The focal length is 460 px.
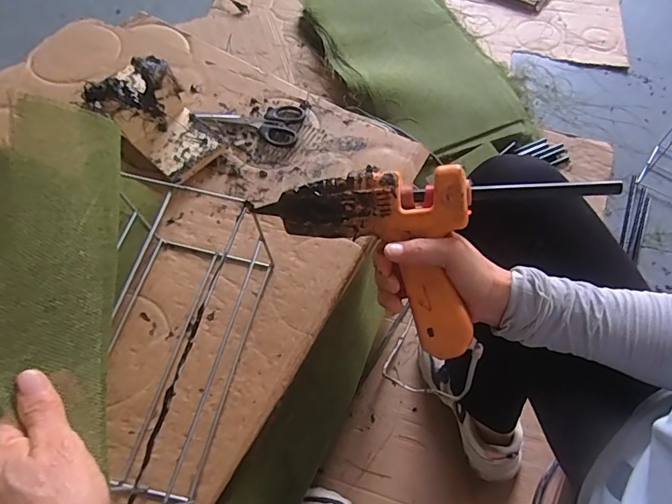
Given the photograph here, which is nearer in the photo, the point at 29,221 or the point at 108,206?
the point at 29,221

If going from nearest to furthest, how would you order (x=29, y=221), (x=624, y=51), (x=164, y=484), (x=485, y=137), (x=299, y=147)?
(x=29, y=221) < (x=164, y=484) < (x=299, y=147) < (x=485, y=137) < (x=624, y=51)

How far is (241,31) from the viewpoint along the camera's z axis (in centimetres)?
120.8

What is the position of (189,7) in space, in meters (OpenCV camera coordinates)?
(-0.389, -0.668, 1.337)

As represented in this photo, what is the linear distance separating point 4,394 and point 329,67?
0.977 meters

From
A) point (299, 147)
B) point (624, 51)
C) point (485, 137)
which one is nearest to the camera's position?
point (299, 147)

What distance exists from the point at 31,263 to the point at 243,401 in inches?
9.53

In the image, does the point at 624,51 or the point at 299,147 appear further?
the point at 624,51

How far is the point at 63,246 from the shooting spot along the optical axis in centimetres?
32.3

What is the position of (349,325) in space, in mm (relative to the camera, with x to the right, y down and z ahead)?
(24, 111, 692)

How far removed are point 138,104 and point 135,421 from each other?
0.357 m

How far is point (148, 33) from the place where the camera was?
723mm

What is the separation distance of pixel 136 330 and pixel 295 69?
32.15 inches

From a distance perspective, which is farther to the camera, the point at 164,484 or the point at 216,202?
the point at 216,202

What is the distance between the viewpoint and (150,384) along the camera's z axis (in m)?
0.492

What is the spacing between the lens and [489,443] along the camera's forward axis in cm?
64.2

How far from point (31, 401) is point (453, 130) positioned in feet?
2.893

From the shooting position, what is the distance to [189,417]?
478mm

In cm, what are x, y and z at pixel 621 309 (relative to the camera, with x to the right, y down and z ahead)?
(25.0, 5.0, 37.1)

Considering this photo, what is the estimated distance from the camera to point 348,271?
527 mm

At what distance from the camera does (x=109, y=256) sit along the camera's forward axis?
14.05 inches

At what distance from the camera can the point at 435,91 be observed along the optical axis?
3.303ft

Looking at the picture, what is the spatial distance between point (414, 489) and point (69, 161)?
25.91 inches
